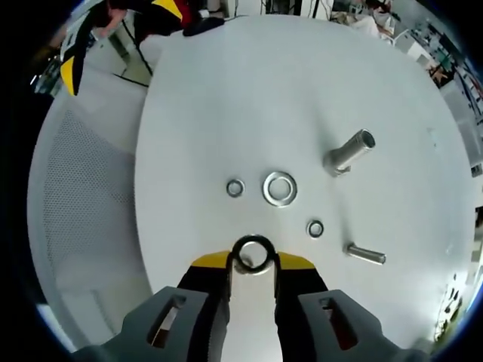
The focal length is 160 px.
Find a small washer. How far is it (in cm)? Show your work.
Position in the image: (235, 186)
Endpoints: (228, 194), (242, 181)
Size in pixels = √((242 − 228)² + (194 − 181)²) = 19 px
True size ≈ 1.9 cm
Depth = focal length × true size ÷ size in pixels = 160 × 1.9 ÷ 19 = 16.0 cm
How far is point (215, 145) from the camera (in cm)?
17.1
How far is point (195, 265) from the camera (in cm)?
8.0
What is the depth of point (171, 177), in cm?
16.8
